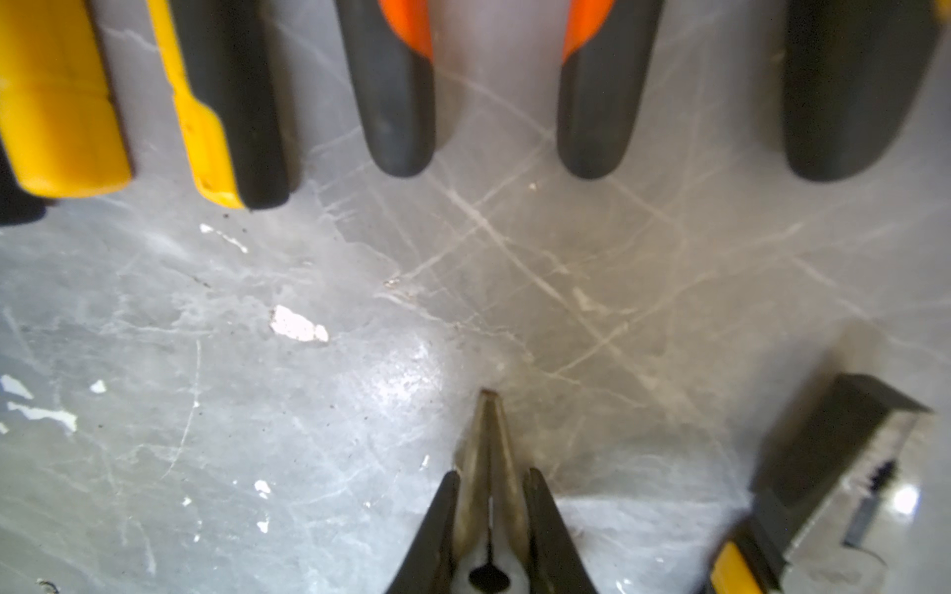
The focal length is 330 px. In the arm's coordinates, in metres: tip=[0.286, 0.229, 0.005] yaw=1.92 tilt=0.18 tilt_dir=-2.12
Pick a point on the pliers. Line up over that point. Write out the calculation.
Pliers: at (513, 533)
Where the gripper would land: (487, 489)
Gap right in the picture ≈ 0.008 m
Gap up in the picture ≈ 0.013 m (measured in the arm's xy plane; from this camera angle, the point appears below the landing spot)
Picture right, in the arm's axes = (cos(yaw), sin(yaw)) = (cos(1.92), sin(1.92)) = (-0.342, 0.940)
Picture up, in the arm's axes = (-sin(yaw), cos(yaw)) = (-0.940, -0.342)
Move = gap right · picture right + gap up · picture up = 0.008 · (-0.342, 0.940) + 0.013 · (-0.940, -0.342) = (-0.015, 0.003) m
Goal = tip + move = (0.286, 0.229) + (-0.015, 0.003) = (0.271, 0.232) m
Distance to move = √((-0.015)² + 0.003²) = 0.015 m
Lined up already (within 0.02 m)? 0.015 < 0.02, so yes
